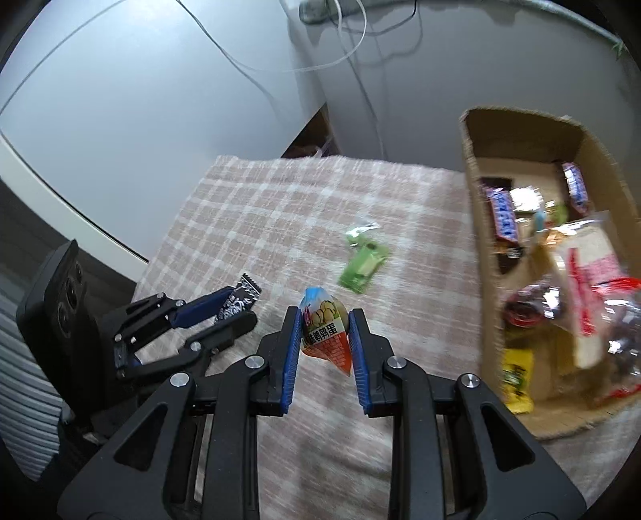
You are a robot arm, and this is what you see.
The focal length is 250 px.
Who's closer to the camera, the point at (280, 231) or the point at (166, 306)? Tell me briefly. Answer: The point at (166, 306) is nearer.
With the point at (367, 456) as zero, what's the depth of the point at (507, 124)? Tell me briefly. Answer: By about 1.5 inches.
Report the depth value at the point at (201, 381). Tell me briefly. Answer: Somewhere near 2.7 inches.
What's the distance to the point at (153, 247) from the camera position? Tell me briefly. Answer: Approximately 13.2 inches.
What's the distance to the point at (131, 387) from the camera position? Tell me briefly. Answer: Approximately 3.9 inches.
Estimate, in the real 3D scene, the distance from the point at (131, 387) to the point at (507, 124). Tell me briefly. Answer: 14.4 inches or so.
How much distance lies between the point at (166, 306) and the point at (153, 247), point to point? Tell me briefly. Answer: I'd say 9.1 inches.
